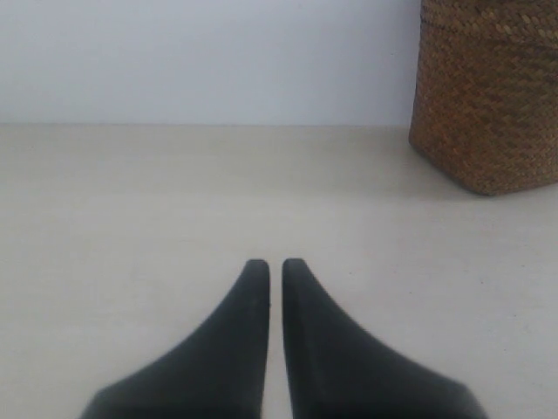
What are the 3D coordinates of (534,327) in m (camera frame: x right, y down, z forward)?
(0.206, 0.110, 0.348)

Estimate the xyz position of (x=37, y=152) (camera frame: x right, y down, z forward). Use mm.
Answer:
(-331, -52, 597)

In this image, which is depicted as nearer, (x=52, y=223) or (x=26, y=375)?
(x=26, y=375)

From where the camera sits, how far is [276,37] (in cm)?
60.6

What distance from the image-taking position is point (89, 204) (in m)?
0.491

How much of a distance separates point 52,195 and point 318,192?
0.313 meters

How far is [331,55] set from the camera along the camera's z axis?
61.8 centimetres

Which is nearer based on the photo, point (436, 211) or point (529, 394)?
point (529, 394)

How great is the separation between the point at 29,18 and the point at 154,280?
44.8cm

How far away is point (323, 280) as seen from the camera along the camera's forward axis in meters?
0.390

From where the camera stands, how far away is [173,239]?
0.439 meters

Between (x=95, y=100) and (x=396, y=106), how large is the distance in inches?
18.11

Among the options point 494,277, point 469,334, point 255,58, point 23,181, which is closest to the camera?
point 469,334

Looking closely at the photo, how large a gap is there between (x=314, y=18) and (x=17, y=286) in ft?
1.555

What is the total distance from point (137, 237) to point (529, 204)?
1.435 feet

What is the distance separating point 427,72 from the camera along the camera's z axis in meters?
0.497

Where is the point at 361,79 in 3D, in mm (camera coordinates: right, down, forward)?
(124, -163, 637)

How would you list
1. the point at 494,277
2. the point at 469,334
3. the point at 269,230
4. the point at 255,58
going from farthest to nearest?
the point at 255,58 → the point at 269,230 → the point at 494,277 → the point at 469,334

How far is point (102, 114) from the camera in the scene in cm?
67.3

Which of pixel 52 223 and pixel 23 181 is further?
pixel 23 181

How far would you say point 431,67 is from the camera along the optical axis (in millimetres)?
486

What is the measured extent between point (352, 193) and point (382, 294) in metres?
0.166

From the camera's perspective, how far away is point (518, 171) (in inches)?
18.52
